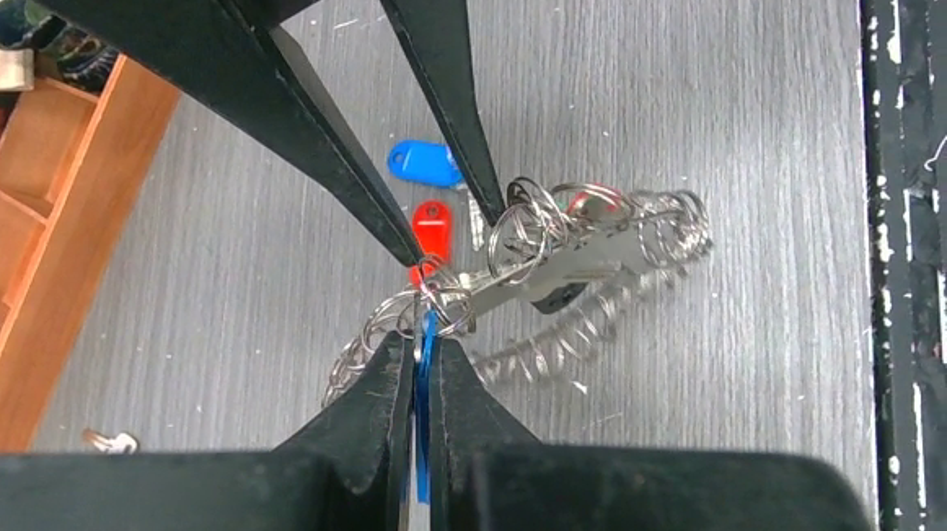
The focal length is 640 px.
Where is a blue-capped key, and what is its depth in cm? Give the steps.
Pixel: (416, 160)
Edges: (423, 182), (429, 142)
Span in the image = √((429 - 423)² + (182 - 142)²) = 40 px
Physical span ≈ 2.3 cm
Depth = focal length · physical span / span in the image = 640 · 2.3 / 40 = 36.8 cm
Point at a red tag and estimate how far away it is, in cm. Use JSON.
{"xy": [431, 222], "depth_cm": 34.1}
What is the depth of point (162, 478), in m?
0.033
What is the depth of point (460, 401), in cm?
9.9
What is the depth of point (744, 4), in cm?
29.7
